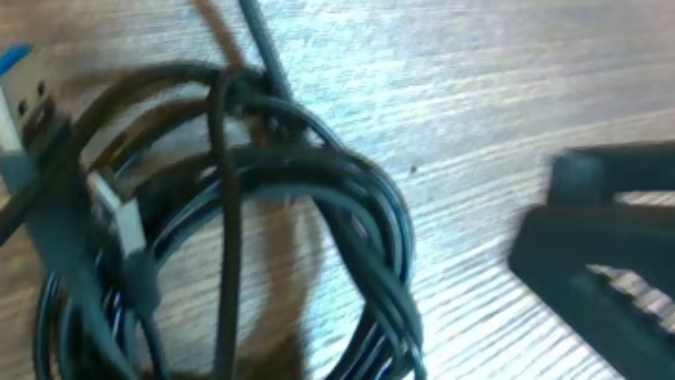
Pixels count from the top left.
Subtracting the depth of the spot at (115,232) from that of the spot at (645,61) gives 18.1 centimeters.
The depth at the spot at (613,221) is 11.7 centimeters.
Measured point to point, the spot at (645,61) and the spot at (175,84) are 23.0 centimeters apart.
The spot at (175,84) sits 14.1 centimeters from the camera.
The segment joining the spot at (115,232) and the spot at (198,215) has a length of 2.5 centimeters.
